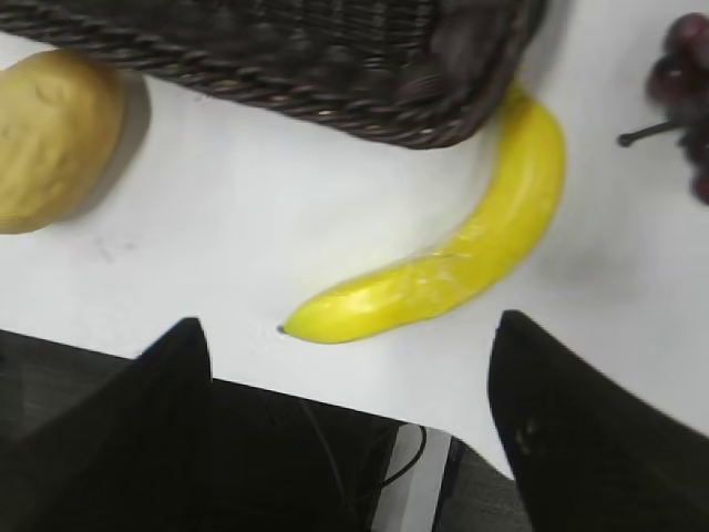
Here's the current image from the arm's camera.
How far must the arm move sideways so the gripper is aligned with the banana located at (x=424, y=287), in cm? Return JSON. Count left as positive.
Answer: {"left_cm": -3.9}
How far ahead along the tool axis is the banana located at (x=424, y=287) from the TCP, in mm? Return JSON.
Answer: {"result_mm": 140}
